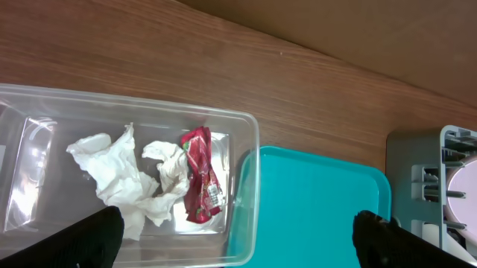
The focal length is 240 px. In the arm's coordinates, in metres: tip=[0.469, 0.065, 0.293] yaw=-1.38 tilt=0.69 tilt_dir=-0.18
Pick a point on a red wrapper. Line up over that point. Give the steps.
Red wrapper: pixel (203, 198)
Where the gripper would land: (186, 189)
Offset right in the image ≈ 0.023 m
Offset up in the image ≈ -0.013 m
Image right, in the arm's axes = (cos(yaw), sin(yaw)) = (cos(-1.38), sin(-1.38)) = (0.190, -0.982)
Image up, in the arm's axes = (-sin(yaw), cos(yaw)) = (0.982, 0.190)
Move = offset right × image right + offset up × image up = 0.023 × (0.190, -0.982) + (-0.013) × (0.982, 0.190) = (-0.008, -0.025) m
Target = tip + move = (0.469, 0.065) + (-0.008, -0.025) = (0.461, 0.040) m
Length of the move = √((-0.008)² + (-0.025)²) = 0.026 m
Lined up before the move (within 0.02 m)? 0.026 ≥ 0.02, so no
